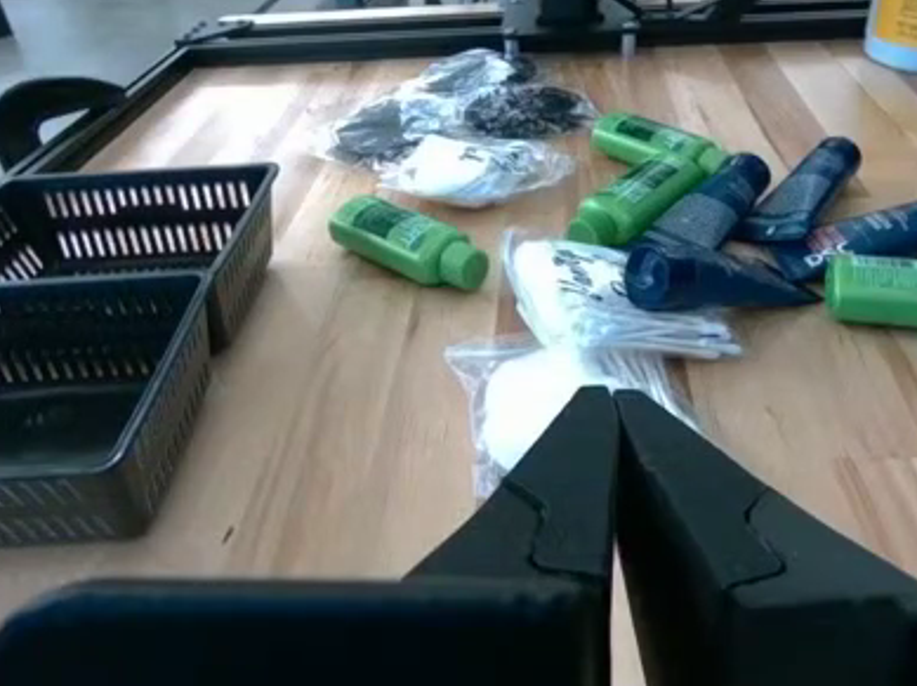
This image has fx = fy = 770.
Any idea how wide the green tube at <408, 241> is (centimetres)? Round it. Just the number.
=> 3
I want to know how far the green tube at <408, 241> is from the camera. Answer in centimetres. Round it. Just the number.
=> 41
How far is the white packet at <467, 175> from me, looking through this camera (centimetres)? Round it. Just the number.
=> 48
